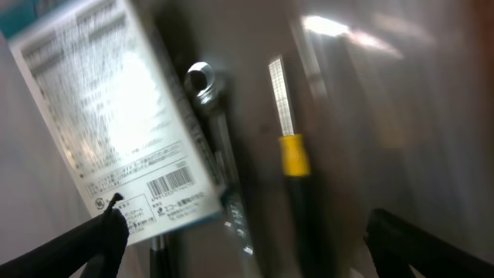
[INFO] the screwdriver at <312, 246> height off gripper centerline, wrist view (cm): 5 down
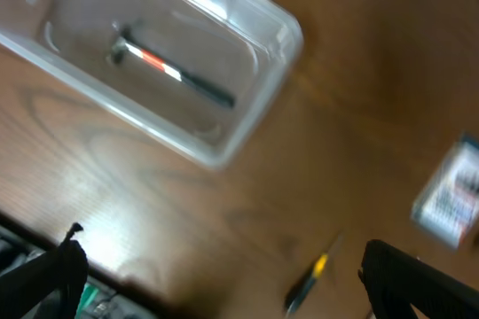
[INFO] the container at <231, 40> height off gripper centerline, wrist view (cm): 5 up
